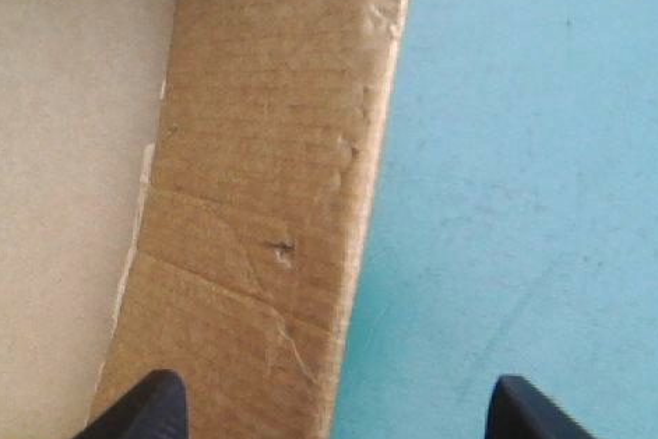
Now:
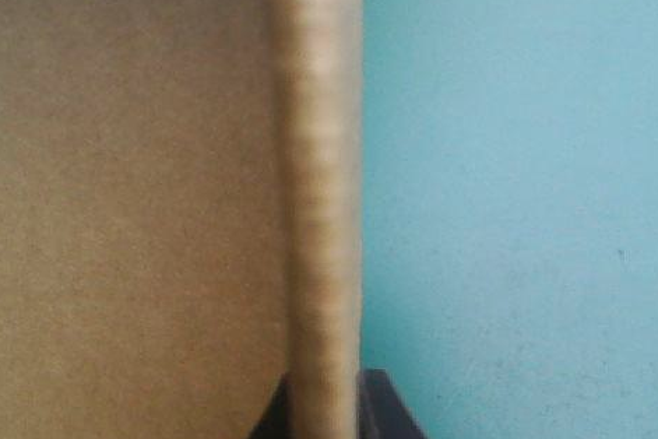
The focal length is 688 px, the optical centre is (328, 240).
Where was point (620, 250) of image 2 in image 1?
[569, 14]
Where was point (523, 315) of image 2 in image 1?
[429, 96]
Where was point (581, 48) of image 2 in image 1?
out of view
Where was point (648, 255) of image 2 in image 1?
[604, 23]
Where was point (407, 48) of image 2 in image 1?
out of view
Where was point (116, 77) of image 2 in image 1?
out of view
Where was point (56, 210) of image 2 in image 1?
out of view
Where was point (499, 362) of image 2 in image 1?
[390, 160]
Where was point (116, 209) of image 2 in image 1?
out of view
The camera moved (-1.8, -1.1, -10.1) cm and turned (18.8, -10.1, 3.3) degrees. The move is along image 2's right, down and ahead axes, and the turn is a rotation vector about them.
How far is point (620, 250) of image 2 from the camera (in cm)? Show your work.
Match in image 1: (569, 14)
Lens distortion: small
Without the rotation = (569, 14) rotated by (-18.8, 10.1, -3.3) degrees = (690, 223)
Shift in x = 690 - 620 = 70 px
Pixels from centre = 690 - 328 = 362 px
Depth = (focal length × move right - pixels from centre × move ahead) / shift = (688 × (-1.8) - 362 × (-10.1)) / 70 = (-1238.4 - (-3656.2)) / 70 = 2417.8 / 70 = 34.5 cm
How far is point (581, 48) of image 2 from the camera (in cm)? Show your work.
Match in image 1: out of view, so can't triangulate
Depth by eye ≈ 38.3 cm
